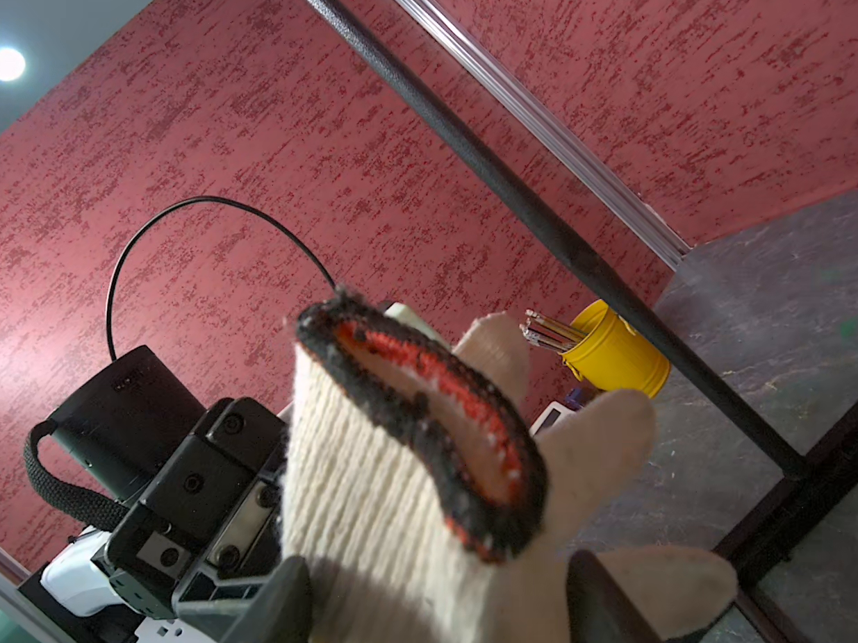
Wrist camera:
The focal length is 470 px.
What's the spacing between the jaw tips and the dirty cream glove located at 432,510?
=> around 22 millimetres
